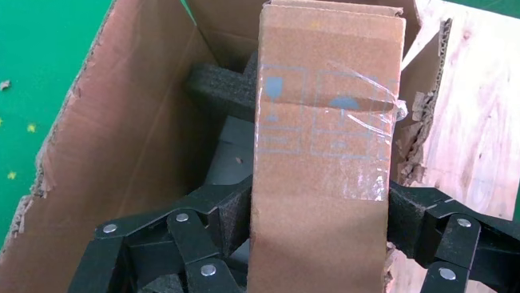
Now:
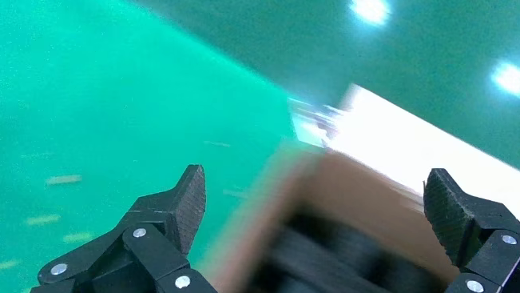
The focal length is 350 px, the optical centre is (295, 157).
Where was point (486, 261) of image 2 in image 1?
on the gripper
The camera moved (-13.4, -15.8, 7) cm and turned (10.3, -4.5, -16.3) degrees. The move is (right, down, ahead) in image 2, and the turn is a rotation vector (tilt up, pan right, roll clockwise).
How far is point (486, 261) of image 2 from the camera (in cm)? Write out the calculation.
Same point in image 1: it moves with the camera, so can't triangulate
Estimated depth: about 9.1 cm
